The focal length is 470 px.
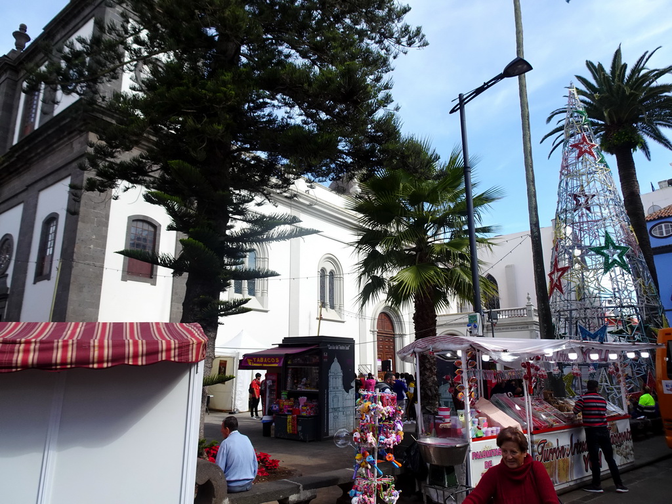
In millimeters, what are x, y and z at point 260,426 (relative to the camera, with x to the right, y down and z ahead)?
(-2500, 5746, 15461)

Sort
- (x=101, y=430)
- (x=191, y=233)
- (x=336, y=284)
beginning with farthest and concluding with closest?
(x=336, y=284) → (x=191, y=233) → (x=101, y=430)

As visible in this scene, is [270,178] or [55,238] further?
[55,238]

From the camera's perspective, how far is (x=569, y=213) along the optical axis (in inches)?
569

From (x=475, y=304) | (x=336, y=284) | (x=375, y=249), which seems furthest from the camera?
(x=336, y=284)

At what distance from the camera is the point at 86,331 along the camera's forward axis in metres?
4.43

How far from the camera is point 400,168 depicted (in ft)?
32.5

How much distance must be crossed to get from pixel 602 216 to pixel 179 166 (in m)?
12.3

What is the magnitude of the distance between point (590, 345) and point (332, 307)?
1791cm

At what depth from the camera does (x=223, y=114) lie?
7.55 metres

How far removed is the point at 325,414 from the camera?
40.3 feet

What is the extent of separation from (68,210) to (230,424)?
8154mm

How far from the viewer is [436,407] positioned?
9352 mm

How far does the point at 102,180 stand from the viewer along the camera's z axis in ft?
28.9

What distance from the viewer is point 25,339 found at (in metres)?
3.71

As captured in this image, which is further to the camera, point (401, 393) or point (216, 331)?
point (401, 393)

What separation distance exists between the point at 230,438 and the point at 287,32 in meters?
7.08

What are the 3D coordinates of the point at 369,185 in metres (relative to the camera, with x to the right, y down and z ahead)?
(0.79, -1.58, 11.15)

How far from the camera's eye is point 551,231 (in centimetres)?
3694

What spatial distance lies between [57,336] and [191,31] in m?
5.97

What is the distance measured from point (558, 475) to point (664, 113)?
662 inches

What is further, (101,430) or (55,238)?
(55,238)

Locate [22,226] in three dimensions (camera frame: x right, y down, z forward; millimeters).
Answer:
(-12513, -1009, 18719)
